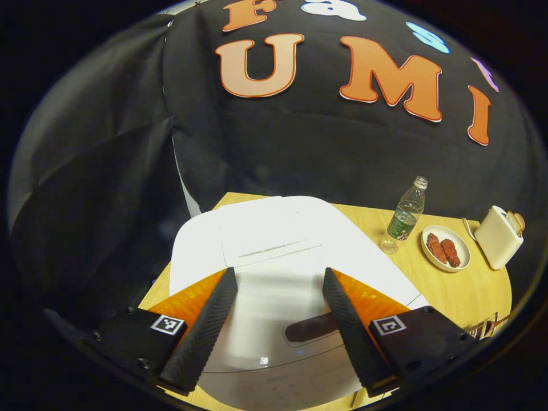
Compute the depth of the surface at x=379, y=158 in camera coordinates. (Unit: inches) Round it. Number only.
20
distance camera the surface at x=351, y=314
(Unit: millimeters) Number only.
82
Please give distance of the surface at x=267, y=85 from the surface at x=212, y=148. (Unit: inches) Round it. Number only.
16
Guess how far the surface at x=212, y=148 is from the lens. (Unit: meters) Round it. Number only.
0.73
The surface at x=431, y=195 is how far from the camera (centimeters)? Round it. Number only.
50
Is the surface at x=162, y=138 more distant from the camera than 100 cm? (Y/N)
N
